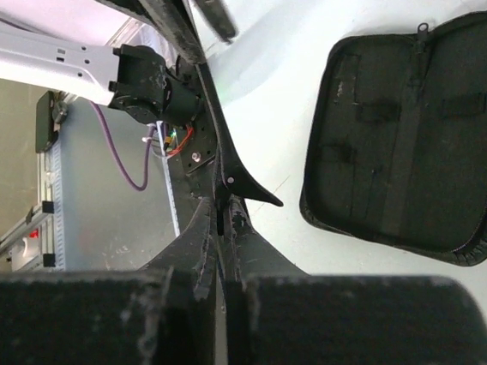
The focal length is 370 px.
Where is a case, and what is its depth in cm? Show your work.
Position in the image: (409, 164)
Edge pixels: (396, 247), (428, 26)
Apparent span = √((428 − 396)² + (247 − 26)²) = 223 px
Real span ≈ 21.9 cm
Distance from the camera = focal length × real span / apparent span = 370 × 21.9 / 223 = 36.3 cm
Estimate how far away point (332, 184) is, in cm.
39.0
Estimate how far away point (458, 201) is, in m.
0.306
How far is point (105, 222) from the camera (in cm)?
69.0
